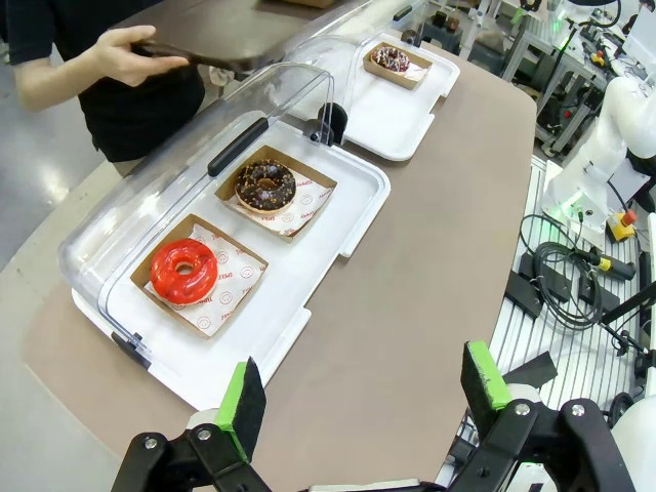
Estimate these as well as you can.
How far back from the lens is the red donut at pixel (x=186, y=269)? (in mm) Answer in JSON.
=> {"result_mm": 470}
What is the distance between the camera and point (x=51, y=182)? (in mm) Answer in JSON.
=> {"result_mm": 1539}
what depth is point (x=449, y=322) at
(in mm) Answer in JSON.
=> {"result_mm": 516}
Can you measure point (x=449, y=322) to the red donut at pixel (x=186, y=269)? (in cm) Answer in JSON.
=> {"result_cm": 37.7}
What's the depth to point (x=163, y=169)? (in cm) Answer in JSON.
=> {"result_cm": 35.4}
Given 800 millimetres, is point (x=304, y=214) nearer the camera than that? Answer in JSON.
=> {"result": true}
